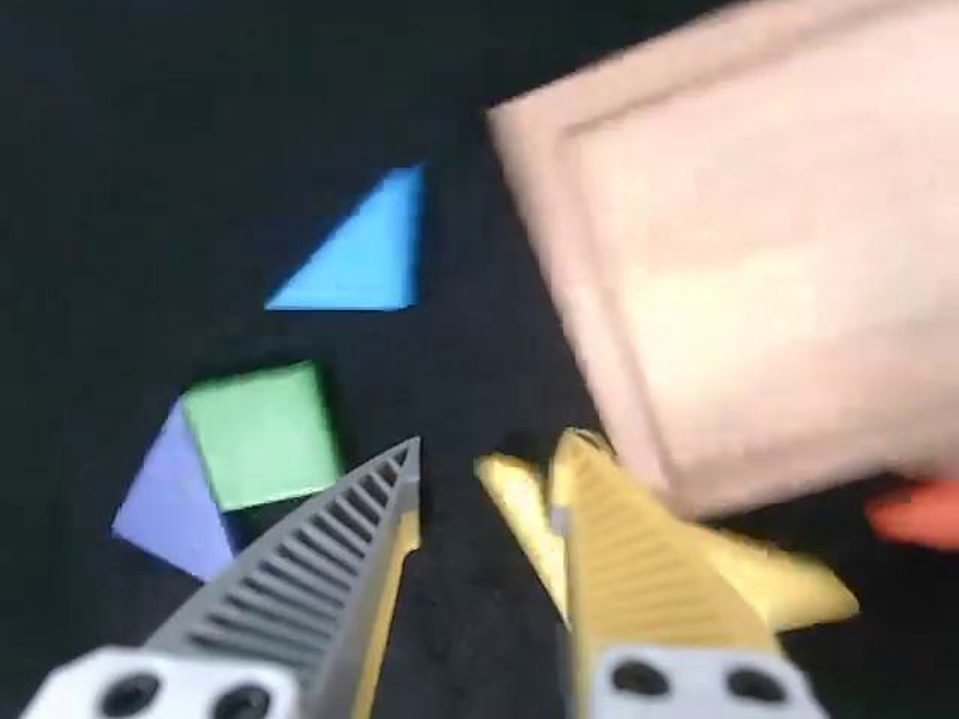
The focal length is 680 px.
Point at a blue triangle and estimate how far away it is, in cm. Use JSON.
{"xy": [360, 249], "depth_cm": 16.8}
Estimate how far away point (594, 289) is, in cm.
17.0
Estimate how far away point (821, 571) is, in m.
0.193
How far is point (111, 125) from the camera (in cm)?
16.4
